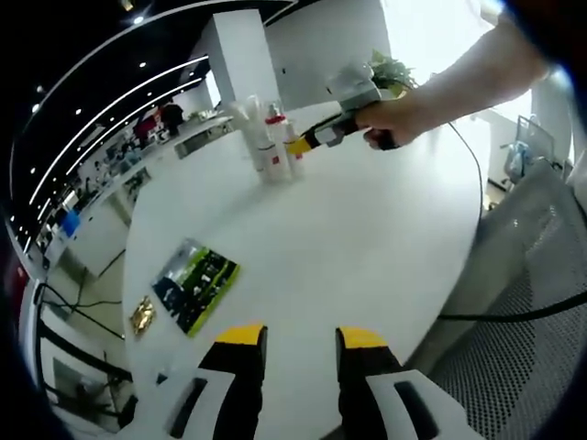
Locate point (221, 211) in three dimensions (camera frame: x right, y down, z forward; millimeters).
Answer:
(-159, -54, 354)

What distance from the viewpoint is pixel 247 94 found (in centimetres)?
202.9

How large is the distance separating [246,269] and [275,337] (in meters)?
0.102

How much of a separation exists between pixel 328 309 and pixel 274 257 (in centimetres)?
10.0

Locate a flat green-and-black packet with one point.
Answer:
(194,284)

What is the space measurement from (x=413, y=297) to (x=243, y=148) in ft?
2.270

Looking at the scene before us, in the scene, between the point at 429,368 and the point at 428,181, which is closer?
the point at 429,368

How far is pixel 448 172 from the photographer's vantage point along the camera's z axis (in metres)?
0.317

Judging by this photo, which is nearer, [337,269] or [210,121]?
[337,269]

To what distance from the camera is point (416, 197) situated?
0.278 meters

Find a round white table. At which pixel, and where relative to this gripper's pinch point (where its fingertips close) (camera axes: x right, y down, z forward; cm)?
[367, 247], offset (8.2, -3.9, 10.5)

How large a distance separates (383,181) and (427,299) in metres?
0.232

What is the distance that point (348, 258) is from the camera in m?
0.226

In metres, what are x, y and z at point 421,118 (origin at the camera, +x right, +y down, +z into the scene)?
(0.167, -0.169, 0.196)

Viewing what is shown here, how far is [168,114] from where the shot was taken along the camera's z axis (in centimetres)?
275.2

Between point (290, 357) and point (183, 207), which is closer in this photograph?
point (290, 357)

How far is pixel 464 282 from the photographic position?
164 millimetres

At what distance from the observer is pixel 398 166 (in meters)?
0.354

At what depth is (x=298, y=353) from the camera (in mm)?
161
